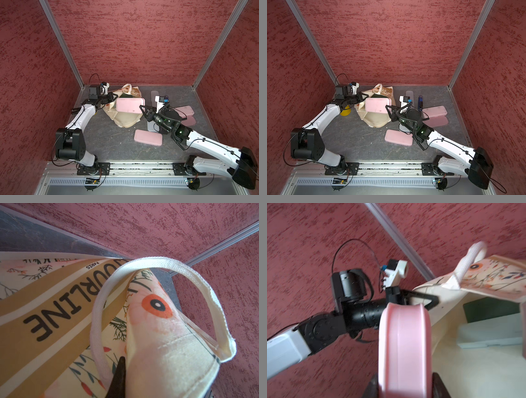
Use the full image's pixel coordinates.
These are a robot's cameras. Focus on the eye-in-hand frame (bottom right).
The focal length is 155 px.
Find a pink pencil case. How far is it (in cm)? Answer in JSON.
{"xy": [404, 352], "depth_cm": 7.8}
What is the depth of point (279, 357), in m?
0.261
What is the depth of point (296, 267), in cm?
57.9
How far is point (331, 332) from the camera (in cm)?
29.5
